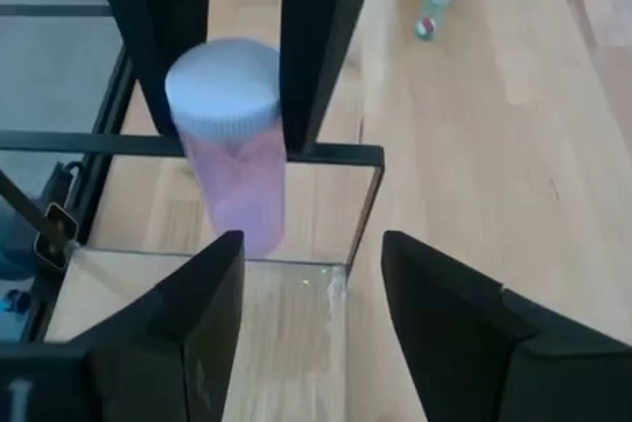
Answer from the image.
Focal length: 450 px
What left-right and up-down translation of the end effector aligns it with the pink bottle at [224, 75], leaving depth alone? Answer: left: 0.8 inches / up: 1.7 inches
what depth is the pink bottle at [224, 75] at Answer: 3.7 inches
